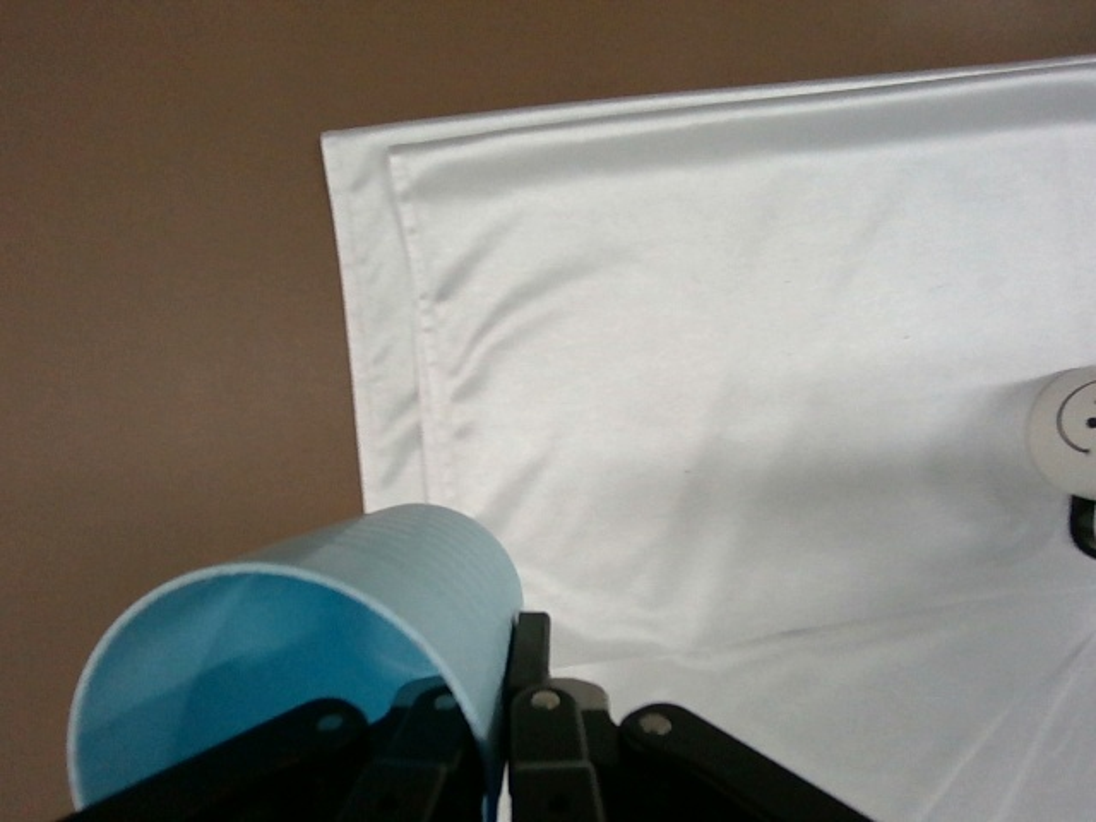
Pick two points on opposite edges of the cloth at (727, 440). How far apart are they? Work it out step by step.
Actual size ≈ 44.4 cm
Edges: (360, 440), (1023, 440)
Size in pixels = 1023 - 360 = 663 px
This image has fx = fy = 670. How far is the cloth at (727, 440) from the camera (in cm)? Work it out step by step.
Distance from the camera = focal length · actual size / size in pixels = 670 · 44.4 / 663 = 44.9 cm
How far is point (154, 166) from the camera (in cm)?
43.3
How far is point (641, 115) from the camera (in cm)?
42.8
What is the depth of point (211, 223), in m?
0.43
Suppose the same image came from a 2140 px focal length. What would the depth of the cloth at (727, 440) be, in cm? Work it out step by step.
Distance from the camera = focal length · actual size / size in pixels = 2140 · 44.4 / 663 = 143.3 cm
